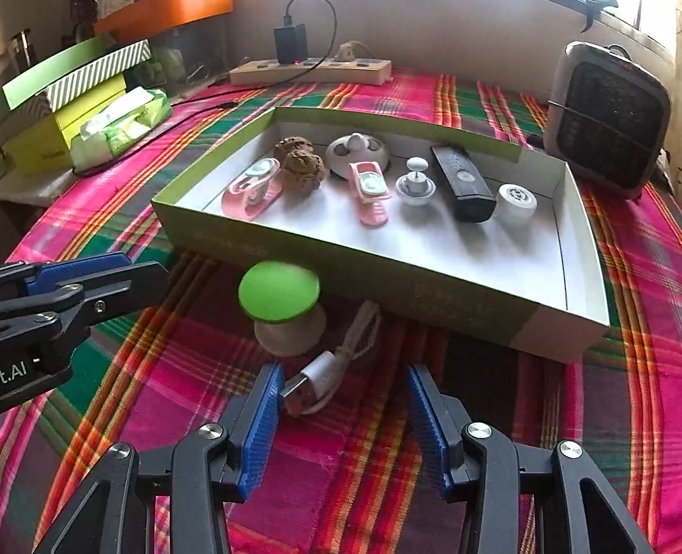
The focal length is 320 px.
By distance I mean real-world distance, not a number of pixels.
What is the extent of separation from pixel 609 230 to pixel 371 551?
0.875ft

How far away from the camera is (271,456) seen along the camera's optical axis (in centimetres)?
10.8

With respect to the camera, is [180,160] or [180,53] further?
[180,53]

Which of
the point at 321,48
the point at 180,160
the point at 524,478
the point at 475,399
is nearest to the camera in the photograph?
the point at 524,478

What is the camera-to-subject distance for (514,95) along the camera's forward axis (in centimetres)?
40.6

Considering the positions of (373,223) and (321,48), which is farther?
(321,48)

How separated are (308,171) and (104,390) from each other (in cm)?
17.4

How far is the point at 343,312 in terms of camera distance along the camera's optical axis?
5.91 inches

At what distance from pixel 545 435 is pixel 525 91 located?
563 millimetres

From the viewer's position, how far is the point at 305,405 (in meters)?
0.117

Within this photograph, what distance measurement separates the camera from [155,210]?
0.531ft

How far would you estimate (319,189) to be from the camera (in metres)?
0.213

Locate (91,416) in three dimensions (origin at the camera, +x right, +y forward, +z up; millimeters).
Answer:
(-127, 114, -69)

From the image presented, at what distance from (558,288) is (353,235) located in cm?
12.4

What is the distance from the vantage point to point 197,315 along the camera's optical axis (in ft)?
0.501

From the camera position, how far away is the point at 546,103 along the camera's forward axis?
0.387m

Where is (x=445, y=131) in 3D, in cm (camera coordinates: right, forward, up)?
(7.7, 21.0, 10.8)

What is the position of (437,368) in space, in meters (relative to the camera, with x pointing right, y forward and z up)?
(0.042, 0.130, -0.040)

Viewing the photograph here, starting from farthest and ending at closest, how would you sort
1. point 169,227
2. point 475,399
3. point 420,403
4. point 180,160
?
point 180,160 → point 169,227 → point 475,399 → point 420,403

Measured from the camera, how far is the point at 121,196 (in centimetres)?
23.9

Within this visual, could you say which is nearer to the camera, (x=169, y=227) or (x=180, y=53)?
(x=169, y=227)

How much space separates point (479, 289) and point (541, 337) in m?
0.041

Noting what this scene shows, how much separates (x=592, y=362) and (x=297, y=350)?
0.493 feet
